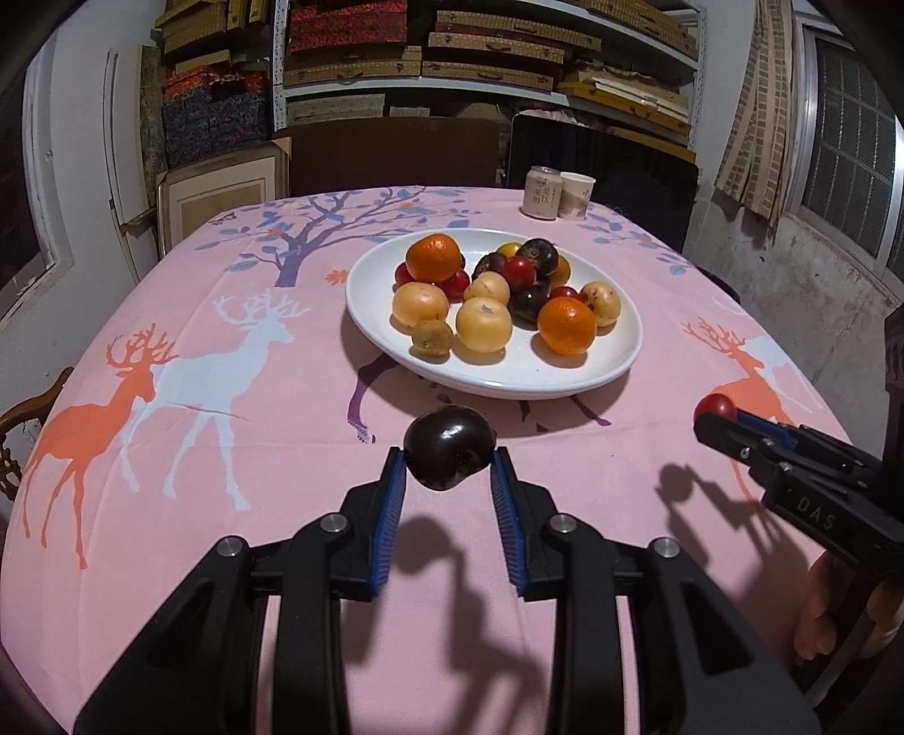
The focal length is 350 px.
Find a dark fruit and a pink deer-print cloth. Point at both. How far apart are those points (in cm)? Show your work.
Dark fruit: at (450, 442), depth ≈ 11.4 cm
Pink deer-print cloth: at (265, 406), depth ≈ 21.3 cm
Offset in the image plane ≈ 12.5 cm
Depth offset = 21.3 - 11.4 = 9.9 cm
Straight-line distance = sqrt(offset in the image plane^2 + depth offset^2) = sqrt(12.5^2 + 9.9^2) = 15.9 cm
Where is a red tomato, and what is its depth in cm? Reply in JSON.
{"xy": [519, 271], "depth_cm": 27.7}
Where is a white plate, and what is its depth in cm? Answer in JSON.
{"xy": [516, 374], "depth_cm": 24.5}
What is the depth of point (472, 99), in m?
1.104
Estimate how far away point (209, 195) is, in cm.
102.3
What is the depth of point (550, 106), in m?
1.104
